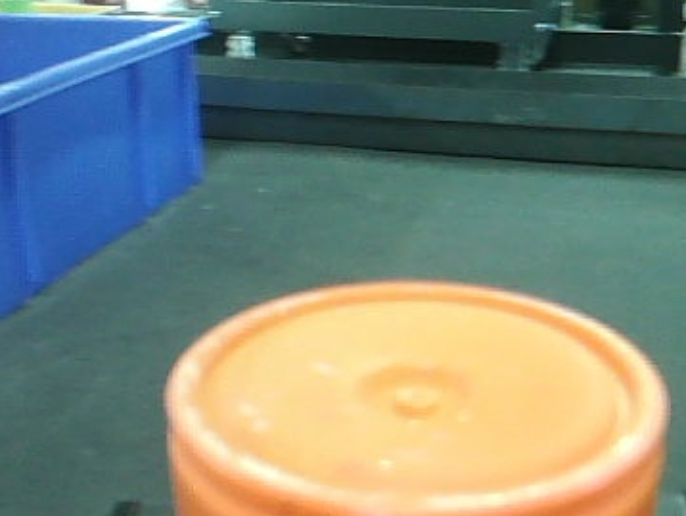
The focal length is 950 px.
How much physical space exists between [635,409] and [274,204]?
2.917 feet

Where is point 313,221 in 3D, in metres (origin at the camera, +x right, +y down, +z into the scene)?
(-0.028, -0.035, 0.916)

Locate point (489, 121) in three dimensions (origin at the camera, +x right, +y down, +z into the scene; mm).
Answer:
(165, -153, 1065)

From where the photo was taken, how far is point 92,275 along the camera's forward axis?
0.820m

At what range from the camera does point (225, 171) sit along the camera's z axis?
106.1cm

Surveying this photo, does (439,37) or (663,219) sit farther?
(439,37)

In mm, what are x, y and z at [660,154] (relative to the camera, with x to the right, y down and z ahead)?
(341, -111, 1013)

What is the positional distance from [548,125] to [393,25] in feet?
2.541

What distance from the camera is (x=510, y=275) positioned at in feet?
2.591

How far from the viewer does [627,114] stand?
1.012 meters

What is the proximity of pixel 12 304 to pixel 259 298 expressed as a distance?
0.188 metres

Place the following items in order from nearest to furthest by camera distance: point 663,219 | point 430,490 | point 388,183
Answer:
point 430,490, point 663,219, point 388,183

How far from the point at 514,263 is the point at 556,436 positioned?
29.35 inches

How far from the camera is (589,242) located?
84.7cm

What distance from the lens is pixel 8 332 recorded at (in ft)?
2.378

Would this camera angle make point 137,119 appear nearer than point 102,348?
No

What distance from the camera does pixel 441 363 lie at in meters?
0.089

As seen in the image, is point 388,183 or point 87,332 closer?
point 87,332

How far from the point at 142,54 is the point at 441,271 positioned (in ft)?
1.107

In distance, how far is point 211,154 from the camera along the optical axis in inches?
43.92

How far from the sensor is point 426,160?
107.9cm

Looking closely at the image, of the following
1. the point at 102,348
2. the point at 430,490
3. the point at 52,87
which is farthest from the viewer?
the point at 52,87

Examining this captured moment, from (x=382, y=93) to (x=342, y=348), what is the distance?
1026mm
